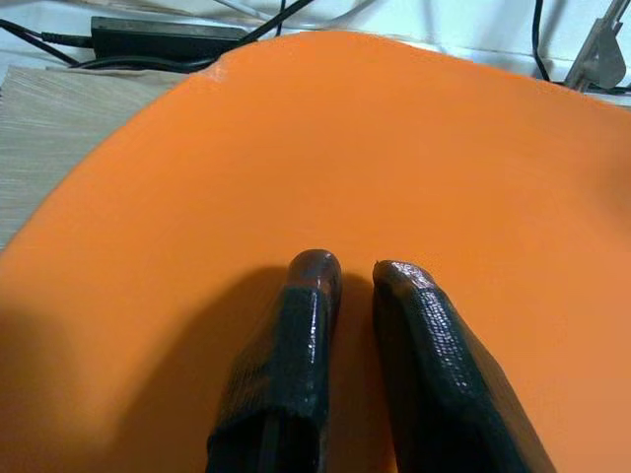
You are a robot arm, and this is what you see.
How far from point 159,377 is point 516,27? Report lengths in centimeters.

Approximately 59.1 cm.

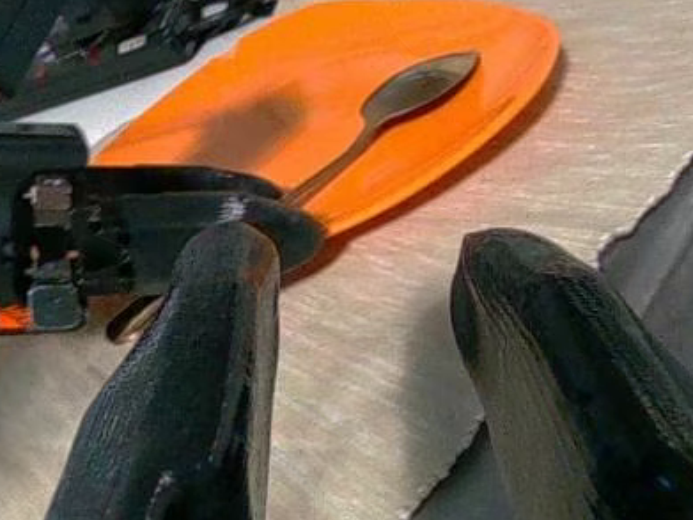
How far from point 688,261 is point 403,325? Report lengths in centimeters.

Approximately 8.3 cm.

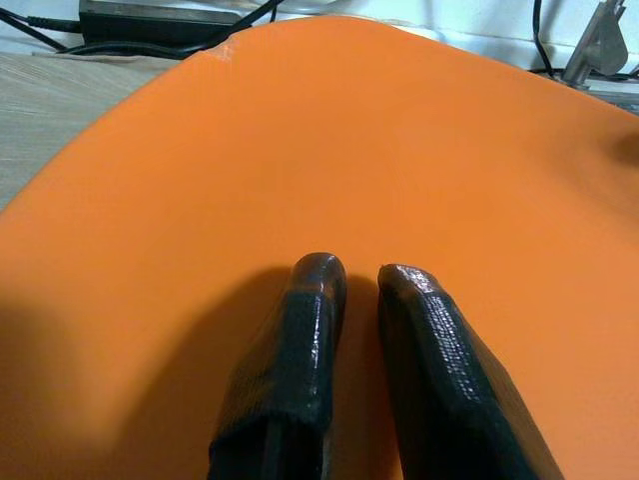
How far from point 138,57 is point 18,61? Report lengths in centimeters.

Approximately 8.1 cm.

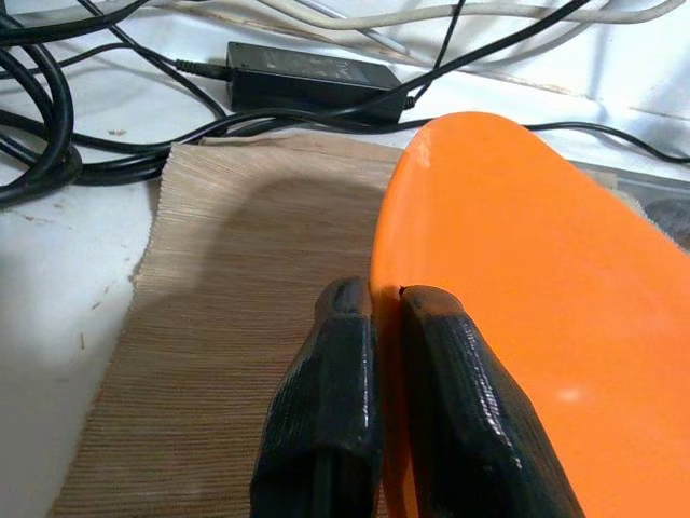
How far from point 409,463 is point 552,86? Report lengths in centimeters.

Approximately 46.8 cm.

